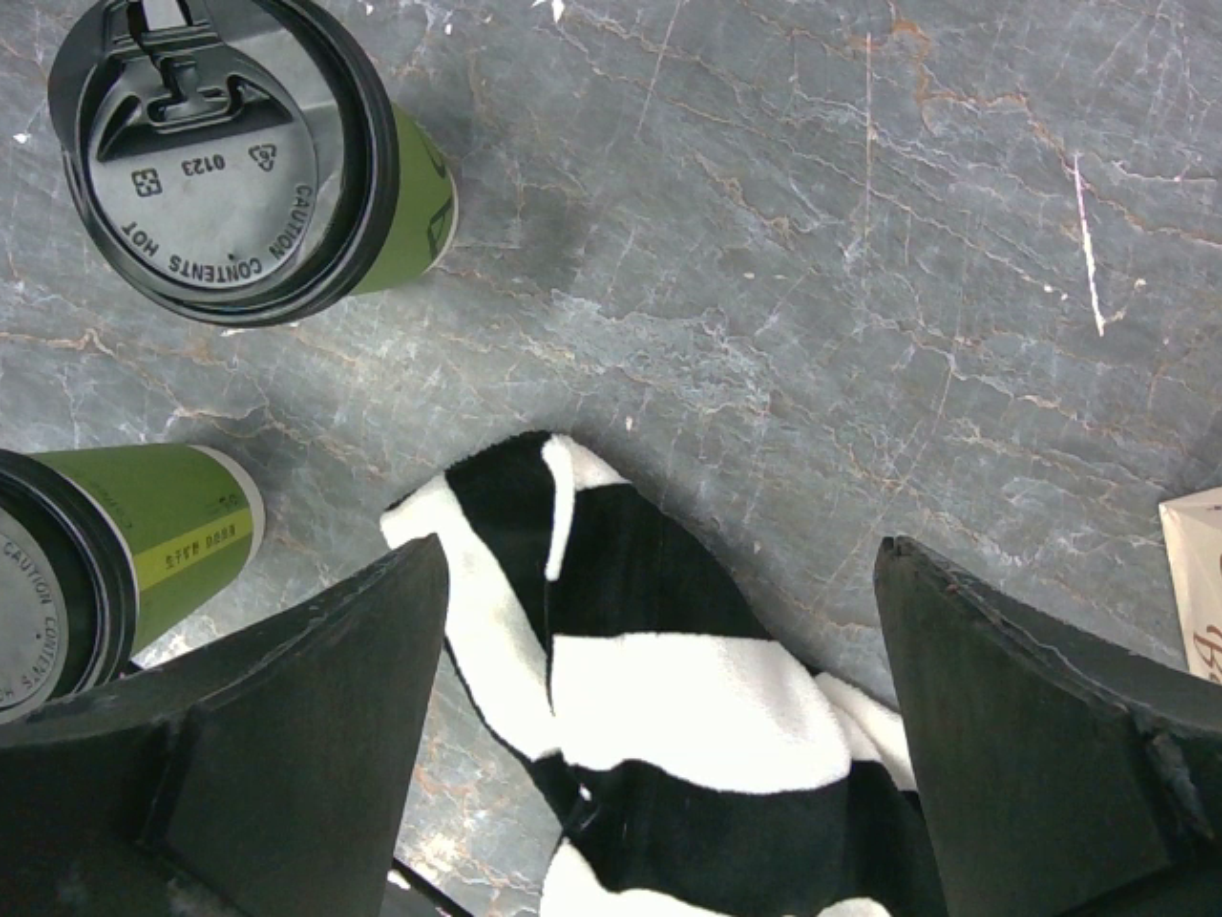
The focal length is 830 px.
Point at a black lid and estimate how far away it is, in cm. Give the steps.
Pixel: (218, 106)
Edge pixels: (65, 162), (398, 162)
Apparent size = 398 − 65 = 333 px
Real size ≈ 8.3 cm
Distance = focal length × real size / apparent size = 830 × 8.3 / 333 = 20.7 cm
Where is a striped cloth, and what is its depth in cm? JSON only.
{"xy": [715, 763], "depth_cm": 30.5}
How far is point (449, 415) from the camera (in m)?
0.338
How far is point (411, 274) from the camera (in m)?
0.301
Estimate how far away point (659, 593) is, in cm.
30.7
